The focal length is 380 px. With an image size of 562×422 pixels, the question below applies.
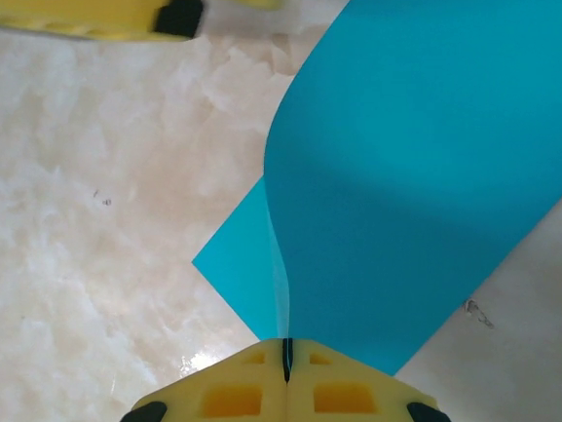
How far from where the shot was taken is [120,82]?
215mm

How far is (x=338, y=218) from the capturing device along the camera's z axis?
6.19 inches

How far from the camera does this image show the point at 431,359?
0.447 ft

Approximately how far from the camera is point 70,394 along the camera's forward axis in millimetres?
191

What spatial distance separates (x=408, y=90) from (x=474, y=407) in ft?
0.398

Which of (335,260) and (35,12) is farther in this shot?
(335,260)

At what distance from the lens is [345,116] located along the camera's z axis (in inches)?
6.45

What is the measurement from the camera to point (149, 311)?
18.3 cm

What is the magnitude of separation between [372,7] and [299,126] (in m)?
0.060

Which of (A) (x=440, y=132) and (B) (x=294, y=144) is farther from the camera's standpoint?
(B) (x=294, y=144)

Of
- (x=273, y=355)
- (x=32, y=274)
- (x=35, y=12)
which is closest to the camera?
(x=273, y=355)

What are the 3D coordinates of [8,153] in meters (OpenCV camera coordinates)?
(-0.170, -0.036, 0.240)

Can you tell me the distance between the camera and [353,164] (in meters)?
0.159

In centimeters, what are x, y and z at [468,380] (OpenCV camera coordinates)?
(6.6, 5.9, 13.1)

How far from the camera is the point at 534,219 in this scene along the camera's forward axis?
132 millimetres

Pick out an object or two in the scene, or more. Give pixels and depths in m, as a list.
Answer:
- sheet [432,172]: 0.147 m

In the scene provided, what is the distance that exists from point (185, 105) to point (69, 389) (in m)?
0.155

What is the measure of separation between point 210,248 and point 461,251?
0.105m
